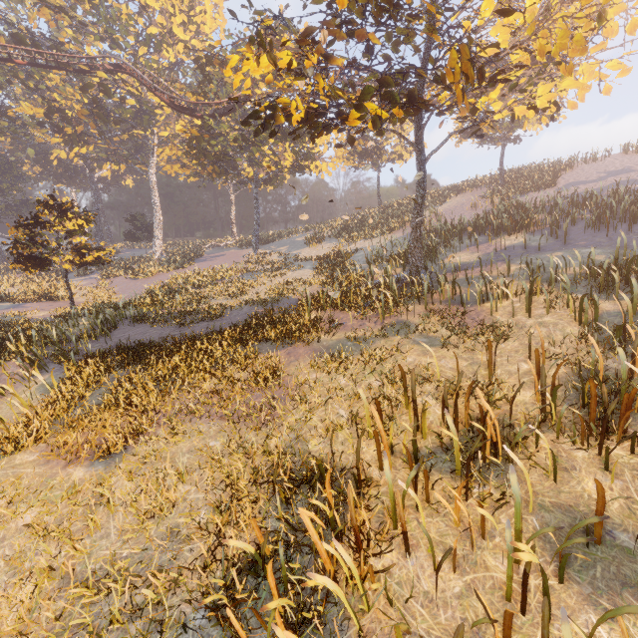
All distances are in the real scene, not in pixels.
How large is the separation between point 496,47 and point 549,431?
11.4 metres

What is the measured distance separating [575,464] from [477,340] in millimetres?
4036

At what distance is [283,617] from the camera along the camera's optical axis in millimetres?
3428

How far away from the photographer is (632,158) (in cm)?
2950

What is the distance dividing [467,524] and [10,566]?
6890mm

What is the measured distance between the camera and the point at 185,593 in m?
4.16

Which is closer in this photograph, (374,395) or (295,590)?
(295,590)

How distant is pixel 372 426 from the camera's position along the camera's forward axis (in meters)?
6.17

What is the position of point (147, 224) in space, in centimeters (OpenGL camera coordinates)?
(-2486, 1362, -4612)

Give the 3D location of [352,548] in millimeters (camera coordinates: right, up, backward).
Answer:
(410, -2822, -3918)

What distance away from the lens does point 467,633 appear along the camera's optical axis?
3158mm

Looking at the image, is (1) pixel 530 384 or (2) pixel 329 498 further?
(1) pixel 530 384

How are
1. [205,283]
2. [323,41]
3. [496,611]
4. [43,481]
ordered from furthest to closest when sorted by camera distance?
[205,283]
[323,41]
[43,481]
[496,611]

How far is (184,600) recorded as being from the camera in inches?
154

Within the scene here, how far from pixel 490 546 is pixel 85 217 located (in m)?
27.2

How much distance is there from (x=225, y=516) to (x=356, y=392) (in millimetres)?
3835

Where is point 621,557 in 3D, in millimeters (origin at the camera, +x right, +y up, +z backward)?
(3327, -2625, -3508)

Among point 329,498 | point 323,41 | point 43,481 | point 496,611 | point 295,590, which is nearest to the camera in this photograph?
point 496,611

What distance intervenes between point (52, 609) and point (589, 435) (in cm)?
827

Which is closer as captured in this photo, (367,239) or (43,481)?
(43,481)

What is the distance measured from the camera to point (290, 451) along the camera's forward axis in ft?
19.9

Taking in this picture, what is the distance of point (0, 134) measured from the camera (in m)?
40.9

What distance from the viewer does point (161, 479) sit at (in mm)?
5754
